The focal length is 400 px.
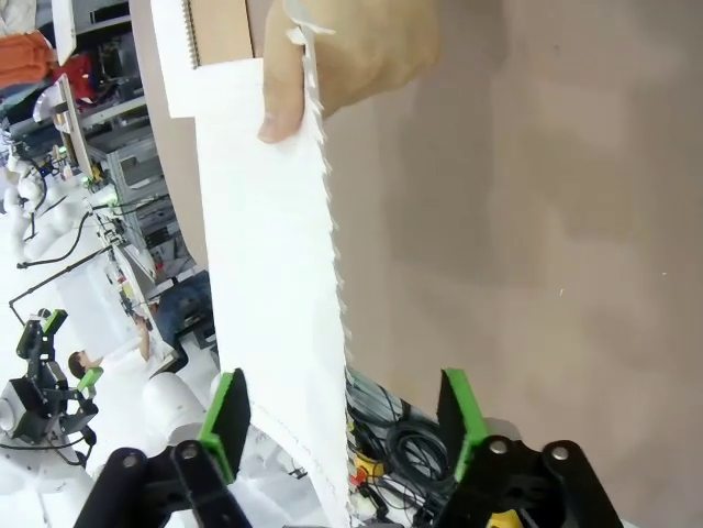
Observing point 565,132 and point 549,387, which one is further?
point 549,387

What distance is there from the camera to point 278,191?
18.5cm

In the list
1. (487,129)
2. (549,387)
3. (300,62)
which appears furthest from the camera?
(549,387)

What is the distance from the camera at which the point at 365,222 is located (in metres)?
0.372

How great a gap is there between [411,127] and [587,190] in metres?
0.136

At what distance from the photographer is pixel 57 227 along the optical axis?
2.209 meters

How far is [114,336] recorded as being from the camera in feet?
8.954

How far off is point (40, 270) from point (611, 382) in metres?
3.133

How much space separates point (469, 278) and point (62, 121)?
2386 mm

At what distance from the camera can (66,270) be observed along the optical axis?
239.8cm

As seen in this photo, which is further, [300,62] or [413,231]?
[413,231]

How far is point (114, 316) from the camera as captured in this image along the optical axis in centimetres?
271.1

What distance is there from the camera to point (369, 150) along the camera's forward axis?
0.324 m

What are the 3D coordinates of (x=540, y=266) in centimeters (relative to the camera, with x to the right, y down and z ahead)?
(13.1, -0.5, 25.9)

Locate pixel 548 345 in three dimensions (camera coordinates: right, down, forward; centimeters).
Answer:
(15.2, 5.5, 28.2)

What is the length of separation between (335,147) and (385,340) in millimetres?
214

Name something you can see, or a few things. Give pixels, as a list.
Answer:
- paper (270, 275)

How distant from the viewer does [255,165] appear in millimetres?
193
